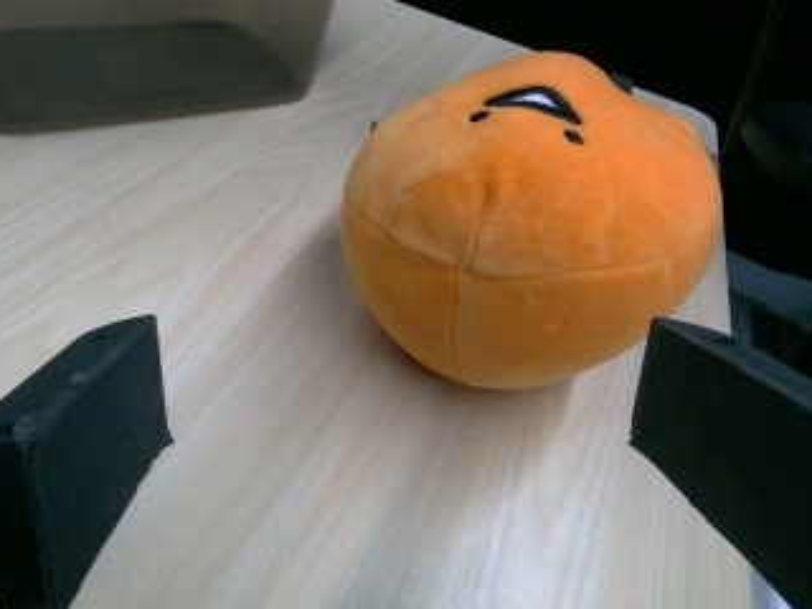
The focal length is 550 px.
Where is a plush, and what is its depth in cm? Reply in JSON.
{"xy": [531, 216], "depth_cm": 14.1}
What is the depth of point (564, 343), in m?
0.156
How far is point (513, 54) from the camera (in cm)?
47.4
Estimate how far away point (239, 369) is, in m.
0.203
